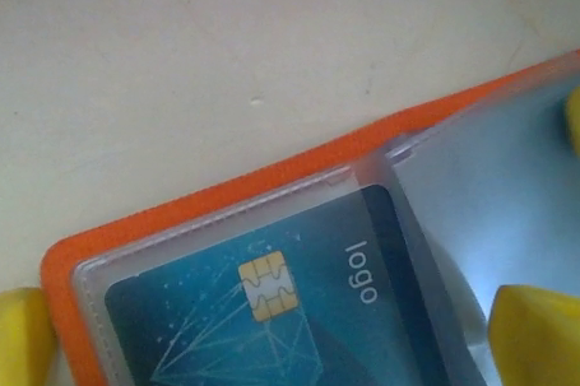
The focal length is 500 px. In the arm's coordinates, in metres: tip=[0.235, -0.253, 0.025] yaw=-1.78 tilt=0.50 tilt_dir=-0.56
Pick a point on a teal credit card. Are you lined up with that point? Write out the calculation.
Teal credit card: pixel (291, 325)
Where the gripper would land: (269, 312)
Offset right in the picture ≈ 0.004 m
Offset up in the picture ≈ -0.002 m
Picture right, in the arm's axes = (cos(yaw), sin(yaw)) = (cos(-1.78), sin(-1.78)) = (-0.208, -0.978)
Picture up, in the arm's axes = (-sin(yaw), cos(yaw)) = (0.978, -0.208)
Move = offset right · picture right + offset up · picture up = 0.004 · (-0.208, -0.978) + (-0.002) · (0.978, -0.208) = (-0.003, -0.003) m
New position = tip + move = (0.235, -0.253) + (-0.003, -0.003) = (0.232, -0.256) m
Length of the move = √((-0.003)² + (-0.003)²) = 0.004 m
Lined up (within 0.02 m)? 0.004 < 0.02, so yes
